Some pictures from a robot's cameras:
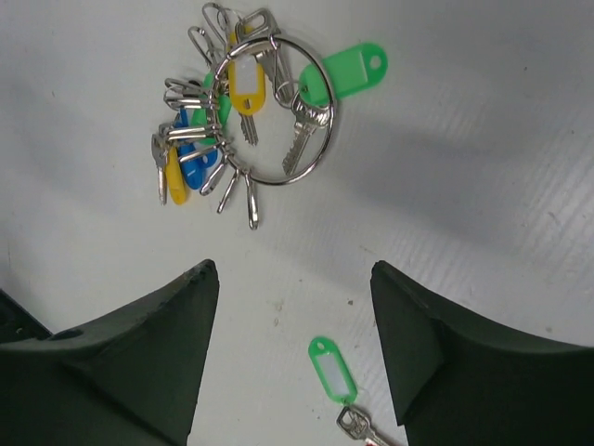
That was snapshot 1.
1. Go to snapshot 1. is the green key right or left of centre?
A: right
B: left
B
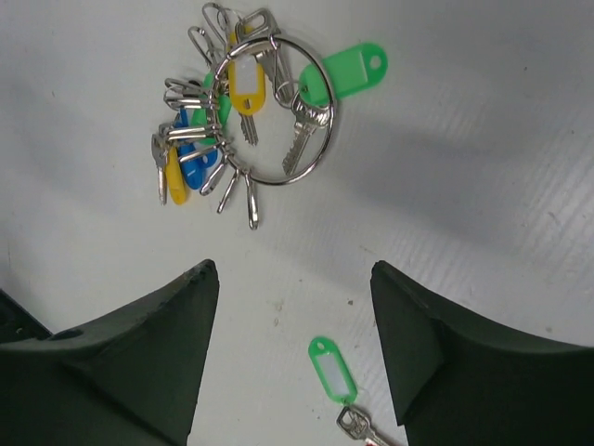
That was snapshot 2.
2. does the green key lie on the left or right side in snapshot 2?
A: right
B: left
B
